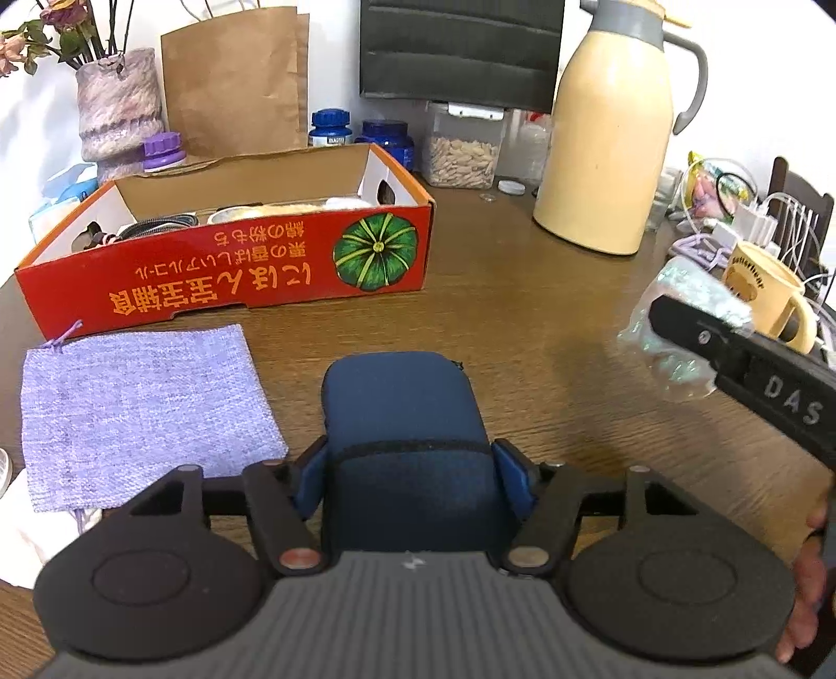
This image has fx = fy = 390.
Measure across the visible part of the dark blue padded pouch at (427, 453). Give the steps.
True size ≈ 5.6 cm
Edge pixels: (328, 454), (490, 453)
Apparent size = √((490 - 328)² + (454 - 453)²) = 162 px
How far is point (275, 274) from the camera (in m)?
0.248
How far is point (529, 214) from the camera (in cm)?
45.9
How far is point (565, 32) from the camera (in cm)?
44.5
